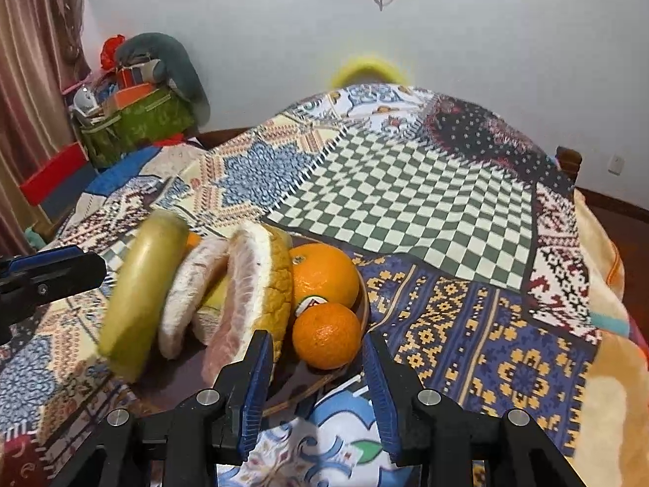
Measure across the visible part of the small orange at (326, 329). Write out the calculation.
Actual size ≈ 3.6 cm
Endpoints: (326, 302), (326, 369)
Size in the image = 369 - 302 = 67 px
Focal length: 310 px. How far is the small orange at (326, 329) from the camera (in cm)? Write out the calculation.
Distance = focal length · actual size / size in the image = 310 · 3.6 / 67 = 16.7 cm
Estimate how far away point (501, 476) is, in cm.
5.1
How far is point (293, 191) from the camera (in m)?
0.348
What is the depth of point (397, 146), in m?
0.358
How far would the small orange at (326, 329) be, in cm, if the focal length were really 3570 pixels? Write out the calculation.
Distance = focal length · actual size / size in the image = 3570 · 3.6 / 67 = 191.8 cm
